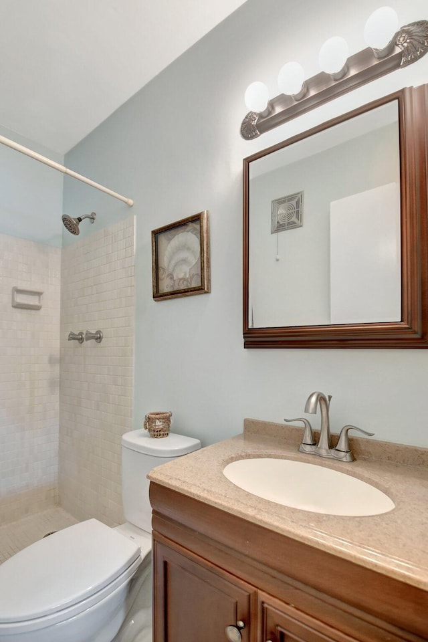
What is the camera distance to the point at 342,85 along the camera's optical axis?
1089 mm

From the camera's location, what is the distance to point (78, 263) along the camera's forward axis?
7.68 feet

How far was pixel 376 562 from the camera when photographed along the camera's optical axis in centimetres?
53

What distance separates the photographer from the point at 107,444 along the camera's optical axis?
2.00 meters

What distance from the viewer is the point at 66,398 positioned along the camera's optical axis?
2.38 meters

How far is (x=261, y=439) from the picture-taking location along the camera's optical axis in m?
1.21

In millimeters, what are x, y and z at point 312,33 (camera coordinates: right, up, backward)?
(363, 1059, -1188)

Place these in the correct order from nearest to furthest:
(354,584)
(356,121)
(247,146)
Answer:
(354,584), (356,121), (247,146)

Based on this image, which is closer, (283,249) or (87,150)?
(283,249)

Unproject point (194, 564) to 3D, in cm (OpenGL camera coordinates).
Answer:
(-5, -61, -81)

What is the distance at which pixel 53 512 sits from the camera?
232cm

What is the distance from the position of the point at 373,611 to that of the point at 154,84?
2311mm

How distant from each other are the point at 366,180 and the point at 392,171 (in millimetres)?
77

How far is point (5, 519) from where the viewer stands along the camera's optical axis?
7.00 ft

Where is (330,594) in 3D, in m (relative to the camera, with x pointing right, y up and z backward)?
(0.21, -0.50, -0.58)

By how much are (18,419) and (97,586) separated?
1.56 metres

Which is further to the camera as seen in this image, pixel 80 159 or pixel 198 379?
pixel 80 159

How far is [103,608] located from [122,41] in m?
2.40

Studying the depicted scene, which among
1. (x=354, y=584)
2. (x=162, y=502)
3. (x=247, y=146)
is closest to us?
(x=354, y=584)

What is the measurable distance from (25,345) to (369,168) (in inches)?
91.3

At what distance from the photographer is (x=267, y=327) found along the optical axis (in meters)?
1.24

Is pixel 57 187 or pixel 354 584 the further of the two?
pixel 57 187

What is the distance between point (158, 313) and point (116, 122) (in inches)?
52.2
